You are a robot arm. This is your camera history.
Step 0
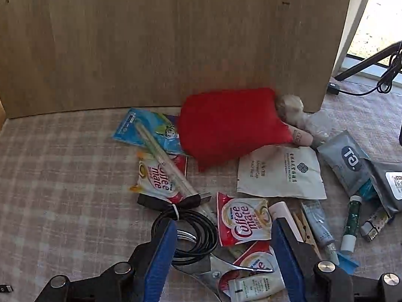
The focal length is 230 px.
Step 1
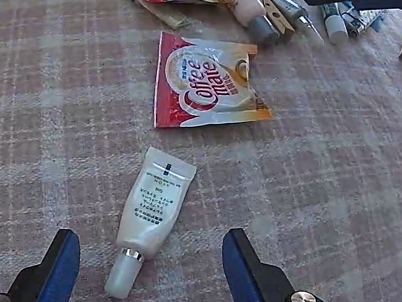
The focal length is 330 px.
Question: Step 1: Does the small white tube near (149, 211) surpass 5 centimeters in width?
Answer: no

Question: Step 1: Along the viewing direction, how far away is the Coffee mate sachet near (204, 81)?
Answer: ~17.8 centimeters

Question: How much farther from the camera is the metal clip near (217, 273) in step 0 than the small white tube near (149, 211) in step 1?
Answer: 4.2 centimeters

